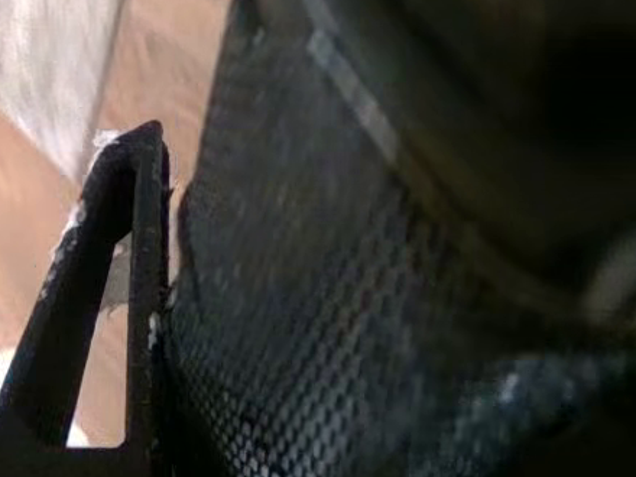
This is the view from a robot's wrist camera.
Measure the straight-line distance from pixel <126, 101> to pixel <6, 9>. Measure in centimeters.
Somewhere around 50 cm.
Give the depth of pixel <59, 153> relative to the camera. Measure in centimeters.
About 218 cm.
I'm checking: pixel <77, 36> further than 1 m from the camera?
Yes
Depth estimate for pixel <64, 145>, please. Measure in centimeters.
Pixel <64, 145> sits about 216 cm away.
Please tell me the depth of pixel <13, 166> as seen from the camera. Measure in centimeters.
Around 232 cm.
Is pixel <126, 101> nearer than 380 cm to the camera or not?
Yes
